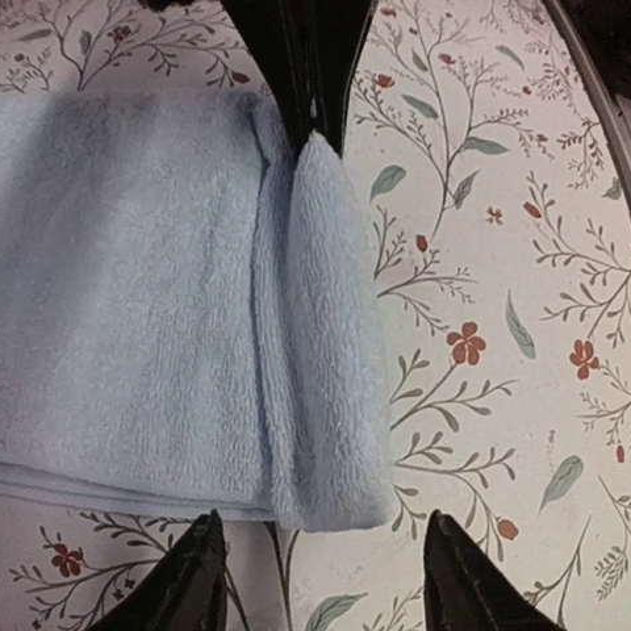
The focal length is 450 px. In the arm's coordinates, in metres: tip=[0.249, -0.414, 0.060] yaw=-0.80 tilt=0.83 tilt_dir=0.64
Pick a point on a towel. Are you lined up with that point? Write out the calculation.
Towel: pixel (146, 331)
Where the gripper would land if lowered vertically: (313, 524)
Gap right in the image ≈ -0.058 m
Gap up in the image ≈ 0.062 m
Image right, in the arm's axes = (cos(yaw), sin(yaw)) = (cos(-0.80), sin(-0.80)) = (0.697, -0.717)
Image up, in the arm's axes = (-sin(yaw), cos(yaw)) = (0.717, 0.697)
Move = gap right × image right + gap up × image up = -0.058 × (0.697, -0.717) + 0.062 × (0.717, 0.697) = (0.004, 0.085) m
Goal = tip + move = (0.249, -0.414) + (0.004, 0.085) = (0.253, -0.329) m
Distance to move = √(0.004² + 0.085²) = 0.085 m
Lined up (within 0.02 m)? 0.085 ≥ 0.02, so no
